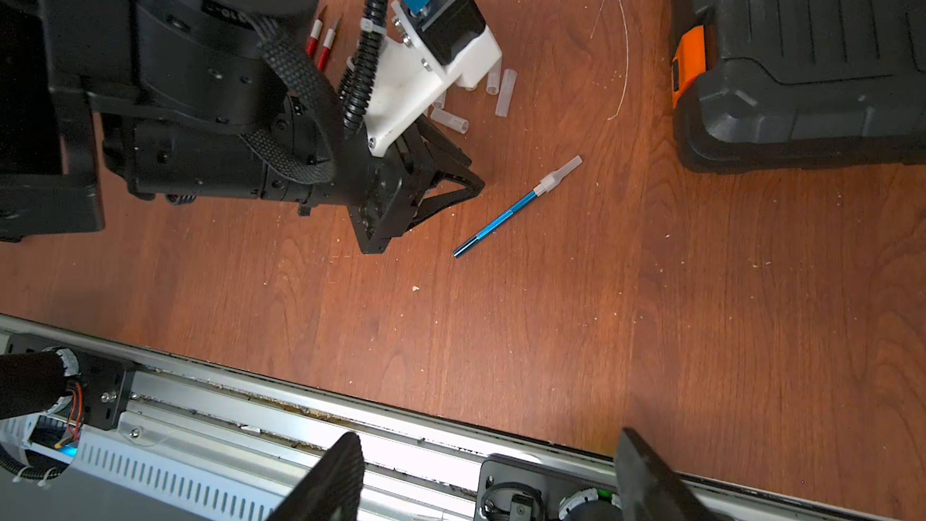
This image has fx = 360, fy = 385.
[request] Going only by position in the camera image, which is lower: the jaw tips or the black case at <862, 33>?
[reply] The jaw tips.
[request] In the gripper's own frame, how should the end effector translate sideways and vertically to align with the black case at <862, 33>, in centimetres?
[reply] Right: 23.2 cm / up: 10.1 cm.
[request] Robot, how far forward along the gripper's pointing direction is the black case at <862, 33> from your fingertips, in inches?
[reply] About 7.7 in.
